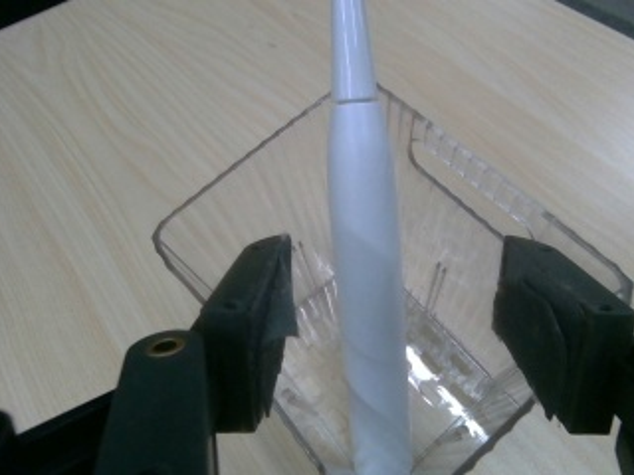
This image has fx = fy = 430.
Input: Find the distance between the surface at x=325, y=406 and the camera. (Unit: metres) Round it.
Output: 0.21 m
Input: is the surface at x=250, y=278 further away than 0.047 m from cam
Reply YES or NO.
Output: YES
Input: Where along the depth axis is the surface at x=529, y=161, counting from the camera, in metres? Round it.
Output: 0.26 m
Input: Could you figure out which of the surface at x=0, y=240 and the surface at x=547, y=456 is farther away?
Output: The surface at x=0, y=240
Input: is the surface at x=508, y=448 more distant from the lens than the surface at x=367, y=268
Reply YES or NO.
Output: YES
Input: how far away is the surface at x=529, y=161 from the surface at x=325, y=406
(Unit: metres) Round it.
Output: 0.19 m
